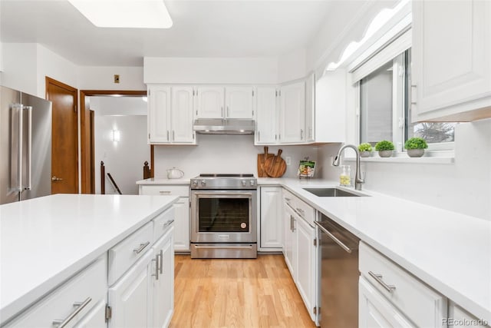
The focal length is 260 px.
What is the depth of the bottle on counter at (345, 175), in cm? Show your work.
Edge pixels: (345, 165), (345, 186)
True span ≈ 19.5 cm
Apparent span = 186 - 165 = 21 px
Distance from the camera = focal length × true span / apparent span = 260 × 19.5 / 21 = 241.4 cm
